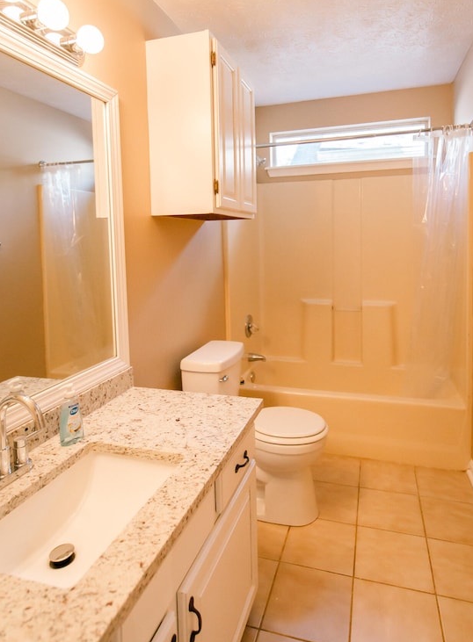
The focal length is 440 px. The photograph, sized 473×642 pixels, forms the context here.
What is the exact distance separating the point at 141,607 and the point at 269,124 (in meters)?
3.34

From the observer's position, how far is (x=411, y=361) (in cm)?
276

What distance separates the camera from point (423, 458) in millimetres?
2573

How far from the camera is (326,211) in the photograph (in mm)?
3295

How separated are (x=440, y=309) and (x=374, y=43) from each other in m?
1.51

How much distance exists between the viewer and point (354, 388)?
3.30 metres

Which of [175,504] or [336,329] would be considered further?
[336,329]

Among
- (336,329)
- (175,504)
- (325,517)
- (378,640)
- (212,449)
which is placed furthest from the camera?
(336,329)

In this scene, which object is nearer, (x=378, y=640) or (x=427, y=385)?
(x=378, y=640)

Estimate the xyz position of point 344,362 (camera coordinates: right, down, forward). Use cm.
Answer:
(82, 32, 335)

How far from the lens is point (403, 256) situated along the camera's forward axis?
10.4 feet

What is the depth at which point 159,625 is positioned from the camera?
834 millimetres

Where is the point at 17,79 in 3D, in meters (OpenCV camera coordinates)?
(-0.56, -0.62, 1.19)

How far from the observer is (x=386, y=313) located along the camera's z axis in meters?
3.22

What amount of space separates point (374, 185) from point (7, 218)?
8.62 ft

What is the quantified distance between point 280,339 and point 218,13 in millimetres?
2155

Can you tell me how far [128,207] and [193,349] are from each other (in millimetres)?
840

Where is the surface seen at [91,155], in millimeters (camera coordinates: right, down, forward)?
(-472, -539, 1492)

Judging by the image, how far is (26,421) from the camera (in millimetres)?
1170

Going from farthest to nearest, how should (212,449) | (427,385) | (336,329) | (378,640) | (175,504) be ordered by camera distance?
(336,329) → (427,385) → (378,640) → (212,449) → (175,504)

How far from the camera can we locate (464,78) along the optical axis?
8.51 feet

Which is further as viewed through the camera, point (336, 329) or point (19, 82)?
point (336, 329)

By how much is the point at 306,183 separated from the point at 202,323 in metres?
1.53
